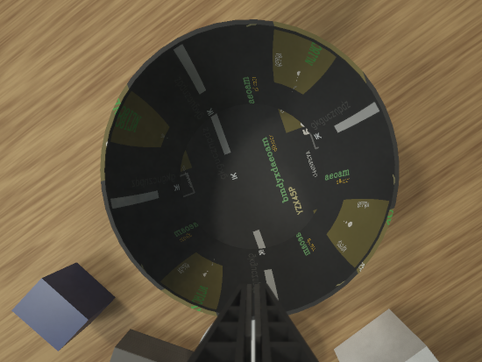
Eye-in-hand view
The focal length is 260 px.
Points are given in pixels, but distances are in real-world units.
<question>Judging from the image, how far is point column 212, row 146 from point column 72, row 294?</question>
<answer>0.20 m</answer>
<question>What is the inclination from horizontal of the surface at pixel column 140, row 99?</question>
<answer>87°</answer>
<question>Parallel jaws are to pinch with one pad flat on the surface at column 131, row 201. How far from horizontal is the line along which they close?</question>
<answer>6°</answer>
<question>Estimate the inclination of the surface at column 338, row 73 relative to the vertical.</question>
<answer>3°</answer>
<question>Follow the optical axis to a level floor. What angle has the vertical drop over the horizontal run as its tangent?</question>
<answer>86°</answer>
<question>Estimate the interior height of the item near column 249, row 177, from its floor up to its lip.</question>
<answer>0.10 m</answer>
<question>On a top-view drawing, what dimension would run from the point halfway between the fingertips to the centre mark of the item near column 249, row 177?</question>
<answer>0.05 m</answer>
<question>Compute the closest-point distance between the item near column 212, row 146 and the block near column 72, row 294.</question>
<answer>0.10 m</answer>
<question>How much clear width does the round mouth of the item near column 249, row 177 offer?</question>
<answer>0.20 m</answer>
